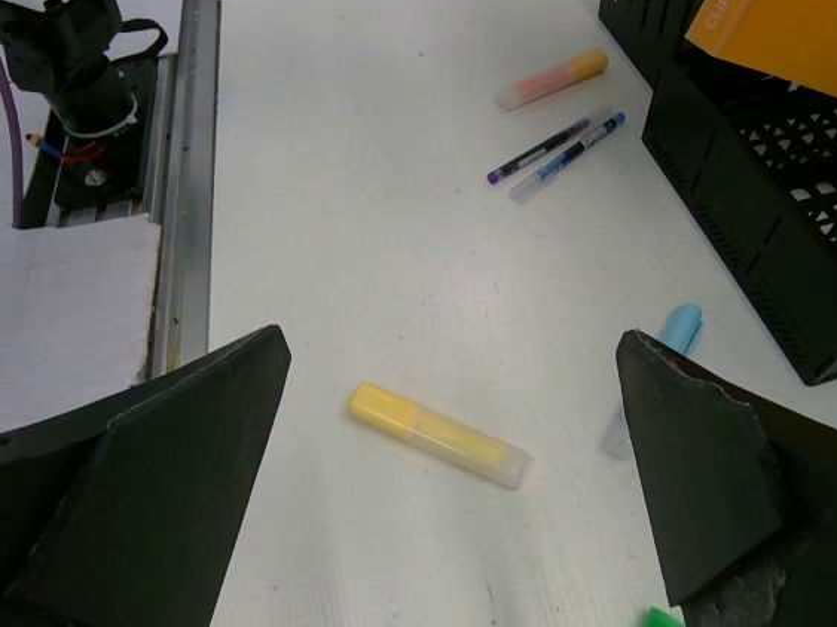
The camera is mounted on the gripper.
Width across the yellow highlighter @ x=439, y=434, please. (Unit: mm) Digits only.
24

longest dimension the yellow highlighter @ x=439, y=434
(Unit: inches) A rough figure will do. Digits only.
5

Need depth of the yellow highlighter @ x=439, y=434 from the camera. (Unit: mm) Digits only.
354

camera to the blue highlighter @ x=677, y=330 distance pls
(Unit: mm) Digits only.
388

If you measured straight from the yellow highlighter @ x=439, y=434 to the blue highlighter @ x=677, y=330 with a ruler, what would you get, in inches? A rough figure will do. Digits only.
7

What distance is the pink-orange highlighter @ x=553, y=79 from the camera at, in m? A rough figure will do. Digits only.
0.55

